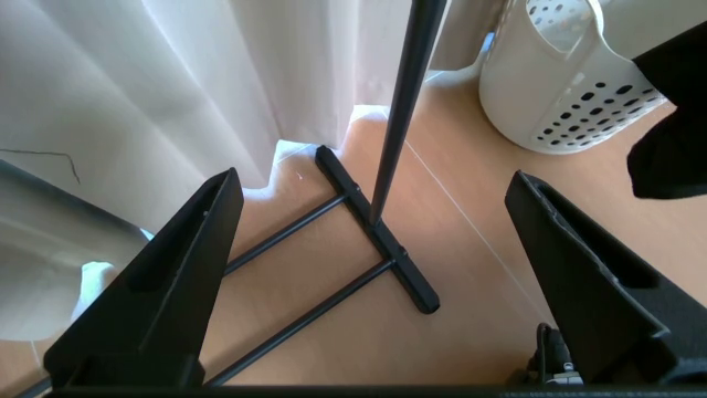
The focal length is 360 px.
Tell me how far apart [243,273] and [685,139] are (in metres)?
0.678

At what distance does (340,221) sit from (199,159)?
0.300 metres

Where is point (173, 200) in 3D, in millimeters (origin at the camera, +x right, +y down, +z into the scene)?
(-311, 3, 636)

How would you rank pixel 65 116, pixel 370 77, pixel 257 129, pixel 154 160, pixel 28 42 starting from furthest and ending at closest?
pixel 370 77, pixel 257 129, pixel 154 160, pixel 65 116, pixel 28 42

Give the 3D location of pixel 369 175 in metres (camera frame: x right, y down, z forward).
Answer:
(0.043, -0.052, 0.804)

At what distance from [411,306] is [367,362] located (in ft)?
0.431

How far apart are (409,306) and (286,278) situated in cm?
24.7

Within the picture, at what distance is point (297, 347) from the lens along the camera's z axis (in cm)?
67.4

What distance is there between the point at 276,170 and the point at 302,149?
7.3 cm

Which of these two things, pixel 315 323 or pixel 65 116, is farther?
pixel 315 323

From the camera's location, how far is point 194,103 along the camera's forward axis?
45.6cm

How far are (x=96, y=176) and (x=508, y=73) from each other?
71.4 cm

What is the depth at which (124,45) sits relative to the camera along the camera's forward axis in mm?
365

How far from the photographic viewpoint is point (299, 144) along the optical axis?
809 millimetres

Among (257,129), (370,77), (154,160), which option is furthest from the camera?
(370,77)

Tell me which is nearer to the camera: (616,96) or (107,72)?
(107,72)

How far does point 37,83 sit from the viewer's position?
13.71 inches

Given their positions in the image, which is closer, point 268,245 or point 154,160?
point 154,160

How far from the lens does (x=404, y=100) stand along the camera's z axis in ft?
1.084

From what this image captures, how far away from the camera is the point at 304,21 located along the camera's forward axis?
0.459 m

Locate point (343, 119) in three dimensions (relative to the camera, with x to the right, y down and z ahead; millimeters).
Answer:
(-14, -159, 731)

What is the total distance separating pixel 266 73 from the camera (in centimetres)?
57.9

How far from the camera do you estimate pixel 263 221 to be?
76.5cm
